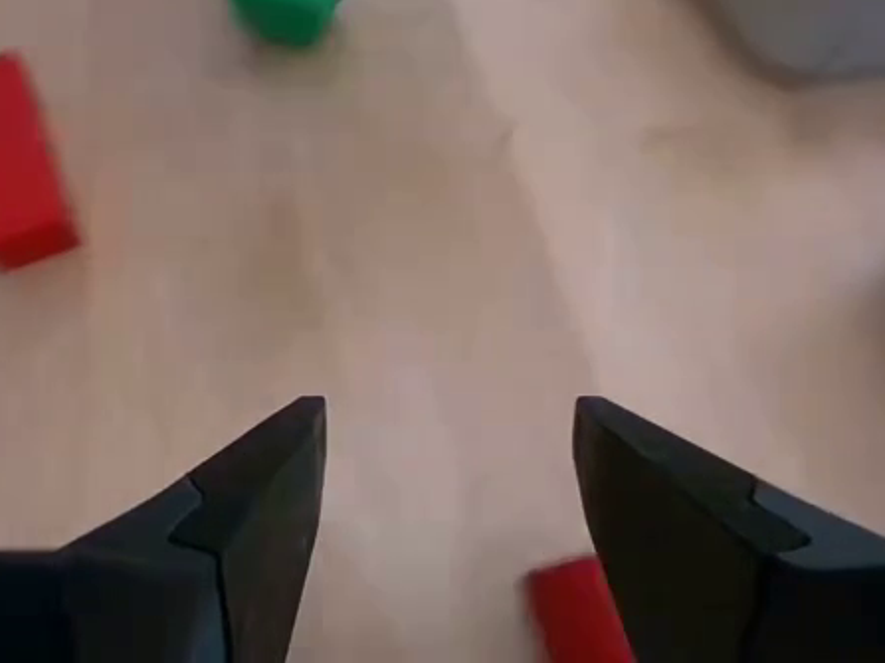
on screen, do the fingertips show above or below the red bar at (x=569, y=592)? Above.
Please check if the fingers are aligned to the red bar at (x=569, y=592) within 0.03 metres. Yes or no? No.
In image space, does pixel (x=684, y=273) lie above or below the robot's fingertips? Above.
